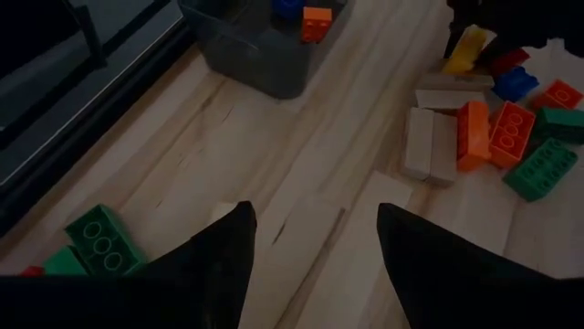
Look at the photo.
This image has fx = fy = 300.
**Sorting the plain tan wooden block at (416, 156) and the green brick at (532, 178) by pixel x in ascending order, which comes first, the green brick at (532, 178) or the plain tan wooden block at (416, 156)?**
the plain tan wooden block

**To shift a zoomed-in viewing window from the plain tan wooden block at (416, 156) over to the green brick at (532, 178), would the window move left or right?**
right

